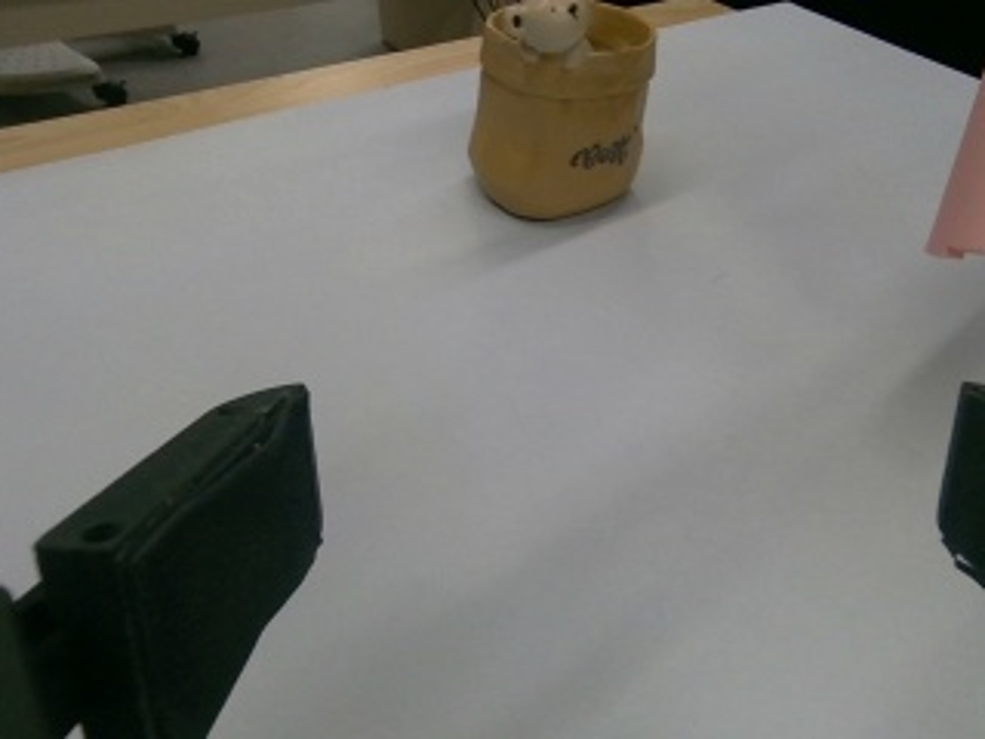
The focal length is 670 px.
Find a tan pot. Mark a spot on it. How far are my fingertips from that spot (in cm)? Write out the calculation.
Where the fingertips would meet: pixel (614, 413), depth: about 11.4 cm
Tan pot: pixel (558, 115), depth: about 28.6 cm
Ahead = object depth - fingertip depth = 28.6 - 11.4 = 17.2 cm
Right of the fingertips: about -0.9 cm
Down from the fingertips: about -11.7 cm
Total distance = sqrt(ahead^2 + right^2 + down^2) = sqrt(17.2^2 + (-0.9)^2 + (-11.7)^2) = 20.8 cm
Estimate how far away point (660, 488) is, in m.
0.22
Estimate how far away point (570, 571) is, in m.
0.20
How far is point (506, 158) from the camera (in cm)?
30.7
